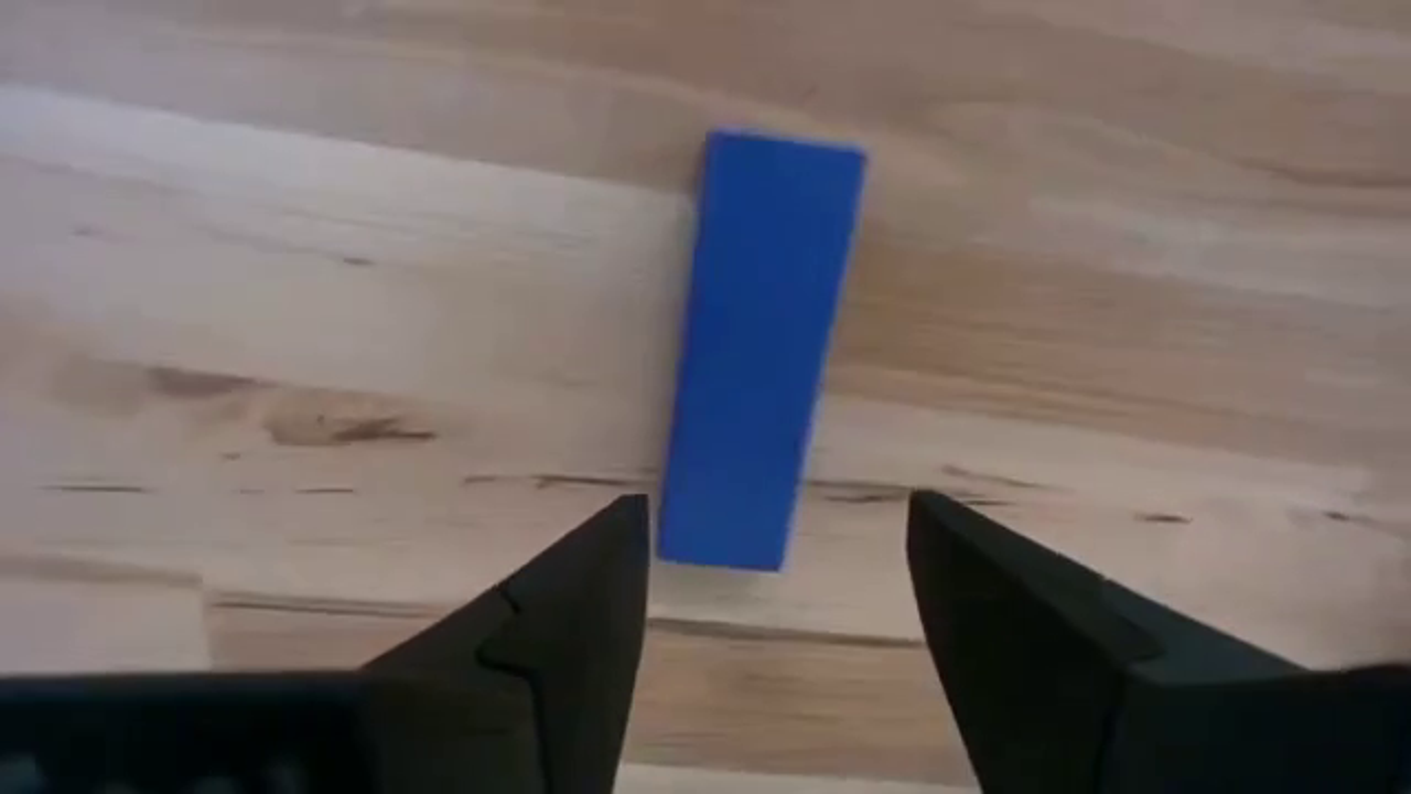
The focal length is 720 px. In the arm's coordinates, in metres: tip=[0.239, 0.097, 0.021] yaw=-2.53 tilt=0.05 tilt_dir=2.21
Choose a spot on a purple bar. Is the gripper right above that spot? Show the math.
Purple bar: pixel (759, 349)
Where the gripper would land: (776, 435)
Error right in the picture: about -0.004 m
Error up in the picture: about 0.017 m
Picture right, in the arm's axes = (cos(yaw), sin(yaw)) = (cos(-2.53), sin(-2.53)) = (-0.819, -0.574)
Picture up, in the arm's axes = (-sin(yaw), cos(yaw)) = (0.574, -0.819)
Move = error right * picture right + error up * picture up = -0.004 * (-0.819, -0.574) + 0.017 * (0.574, -0.819) = (0.013, -0.012) m
Goal = tip + move = (0.239, 0.097) + (0.013, -0.012) = (0.252, 0.085) m
Distance to move = sqrt(0.013^2 + (-0.012)^2) = 0.018 m
Lined up (within 0.02 m)? 0.018 < 0.02, so yes
